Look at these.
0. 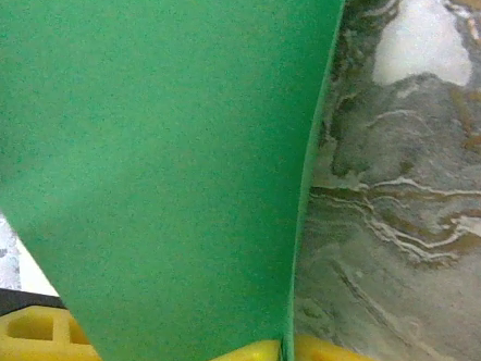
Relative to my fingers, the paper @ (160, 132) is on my left.
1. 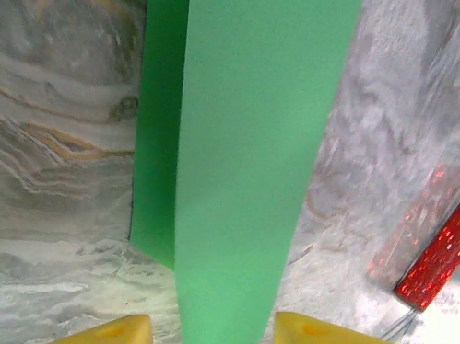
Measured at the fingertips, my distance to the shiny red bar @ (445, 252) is 44.8 cm.
